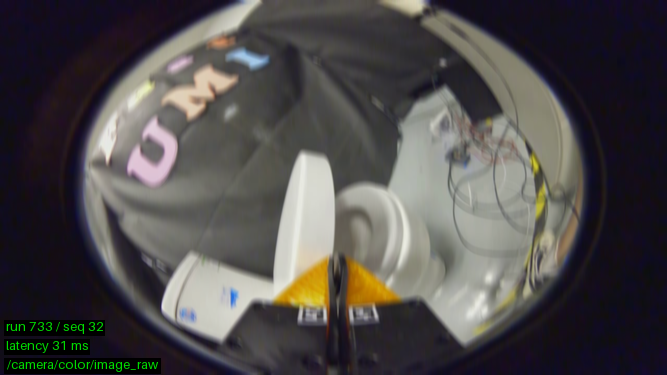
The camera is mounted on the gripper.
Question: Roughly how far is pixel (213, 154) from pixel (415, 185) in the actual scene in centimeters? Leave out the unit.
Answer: 84.9

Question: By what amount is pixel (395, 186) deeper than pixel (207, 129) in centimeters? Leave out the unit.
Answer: 31.9

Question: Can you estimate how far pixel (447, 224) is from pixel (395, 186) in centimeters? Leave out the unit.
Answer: 38.4

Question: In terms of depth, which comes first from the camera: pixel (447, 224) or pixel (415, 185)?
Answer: pixel (447, 224)

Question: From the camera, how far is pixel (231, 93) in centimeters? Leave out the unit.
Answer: 51.6

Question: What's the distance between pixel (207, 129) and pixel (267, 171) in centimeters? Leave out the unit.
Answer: 34.9

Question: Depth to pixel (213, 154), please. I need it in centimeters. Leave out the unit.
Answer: 51.9

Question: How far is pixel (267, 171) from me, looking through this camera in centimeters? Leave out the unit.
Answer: 62.8

